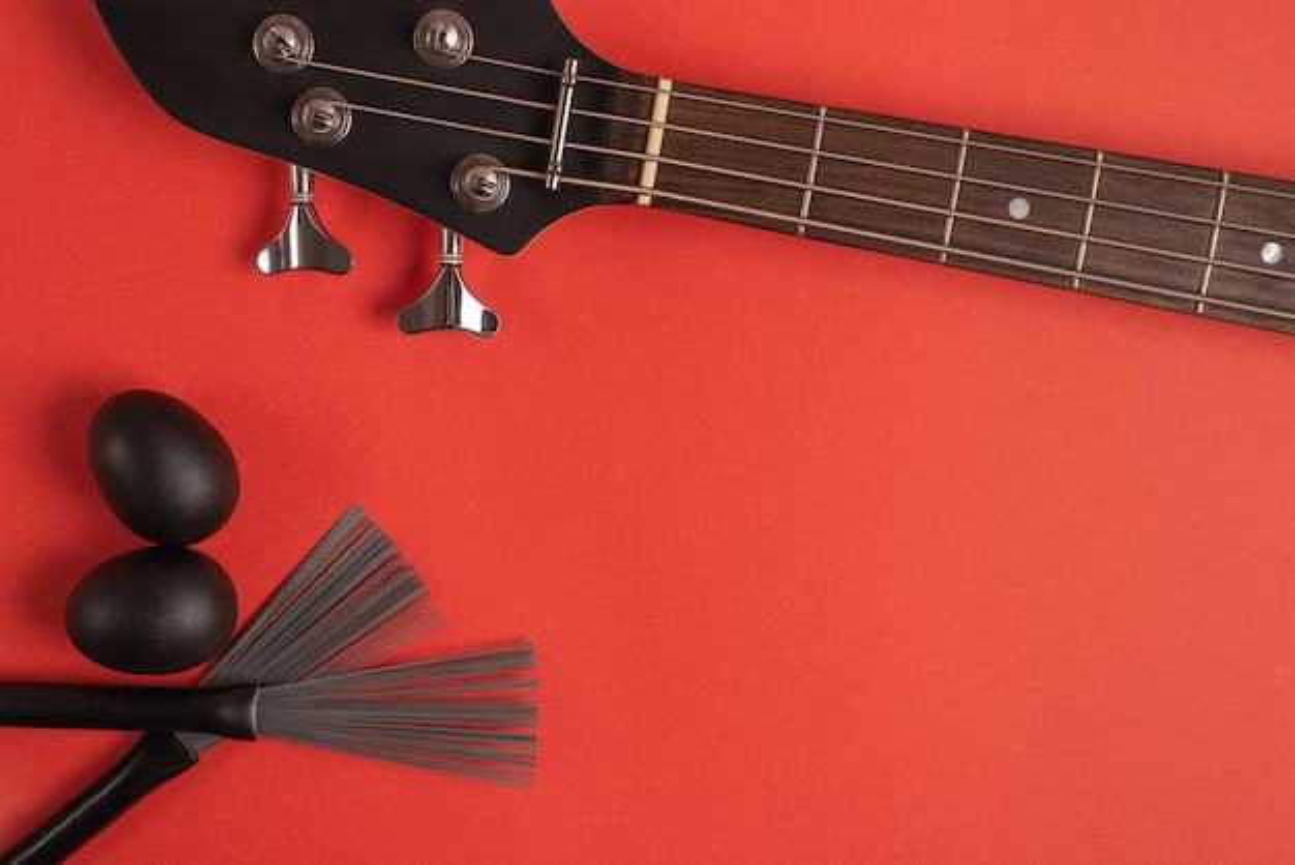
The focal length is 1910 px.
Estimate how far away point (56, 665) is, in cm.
62.5
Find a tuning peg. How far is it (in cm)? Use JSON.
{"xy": [303, 236], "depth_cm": 58.5}
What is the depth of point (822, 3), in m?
0.607
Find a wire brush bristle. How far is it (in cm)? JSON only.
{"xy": [420, 712], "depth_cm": 62.9}
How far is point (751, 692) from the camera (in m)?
0.631
